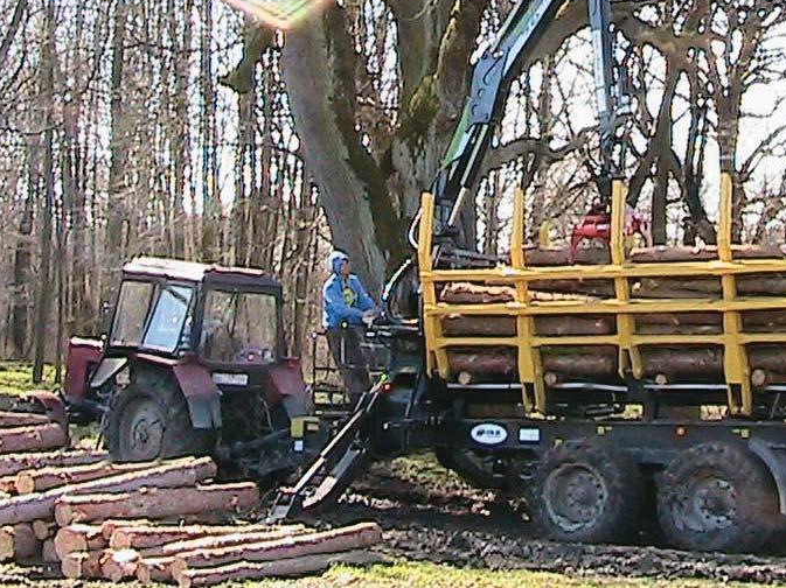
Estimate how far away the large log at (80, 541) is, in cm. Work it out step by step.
Opposite edges: (54, 549), (106, 536)
True span ≈ 37.4 cm
Span in the image = √((106 − 54)² + (549 − 536)²) = 54 px
Focal length ≈ 1500 px
Distance from the camera = focal length × true span ÷ span in the image = 1500 × 37.4 ÷ 54 = 1038.9 cm
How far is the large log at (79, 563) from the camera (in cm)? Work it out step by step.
Opposite edges: (60, 566), (100, 563)
True span ≈ 27.4 cm
Span in the image = √((100 − 60)² + (566 − 563)²) = 40 px
Distance from the camera = focal length × true span ÷ span in the image = 1500 × 27.4 ÷ 40 = 1027.5 cm
